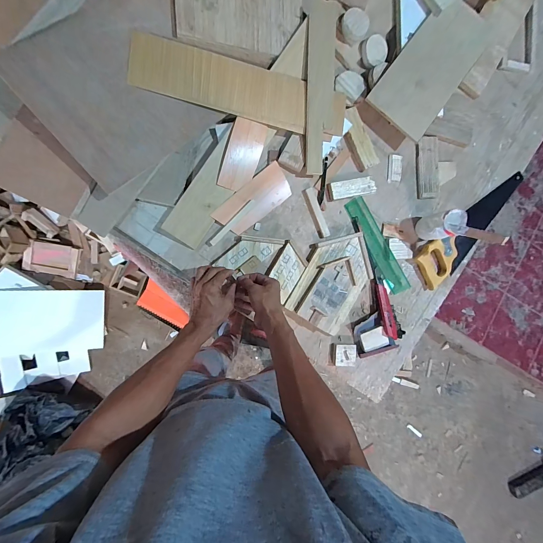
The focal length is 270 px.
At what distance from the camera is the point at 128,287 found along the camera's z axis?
1263 millimetres

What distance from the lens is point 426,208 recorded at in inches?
27.76

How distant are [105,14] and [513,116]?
1015 millimetres

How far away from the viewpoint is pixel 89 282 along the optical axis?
49.36 inches

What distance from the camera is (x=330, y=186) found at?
2.122 feet

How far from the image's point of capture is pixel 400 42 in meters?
0.678

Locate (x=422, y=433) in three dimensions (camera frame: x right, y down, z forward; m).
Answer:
(0.790, 0.851, 1.434)

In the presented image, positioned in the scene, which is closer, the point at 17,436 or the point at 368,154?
the point at 368,154

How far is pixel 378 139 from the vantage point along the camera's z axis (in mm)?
680

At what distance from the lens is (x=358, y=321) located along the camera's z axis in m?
0.662

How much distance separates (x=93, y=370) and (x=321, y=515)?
134.8 centimetres

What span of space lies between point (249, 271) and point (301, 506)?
42.6cm

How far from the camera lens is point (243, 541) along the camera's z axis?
21.9cm

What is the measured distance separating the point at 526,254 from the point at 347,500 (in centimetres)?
171.3

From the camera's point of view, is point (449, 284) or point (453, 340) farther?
point (453, 340)

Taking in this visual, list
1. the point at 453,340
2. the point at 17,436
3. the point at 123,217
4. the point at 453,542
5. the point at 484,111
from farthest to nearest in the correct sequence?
the point at 453,340 → the point at 17,436 → the point at 484,111 → the point at 123,217 → the point at 453,542

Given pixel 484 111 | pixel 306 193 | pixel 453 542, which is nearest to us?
pixel 453 542

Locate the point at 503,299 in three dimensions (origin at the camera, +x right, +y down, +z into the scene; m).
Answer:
(1.173, 0.144, 1.381)

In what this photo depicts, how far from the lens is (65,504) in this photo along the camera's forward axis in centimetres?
23.2

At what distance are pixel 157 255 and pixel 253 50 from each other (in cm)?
48.8

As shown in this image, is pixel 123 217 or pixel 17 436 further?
pixel 17 436

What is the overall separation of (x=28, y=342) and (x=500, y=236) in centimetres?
227.6

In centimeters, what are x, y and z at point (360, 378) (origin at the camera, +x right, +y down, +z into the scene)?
(22.0, 26.3, 67.5)
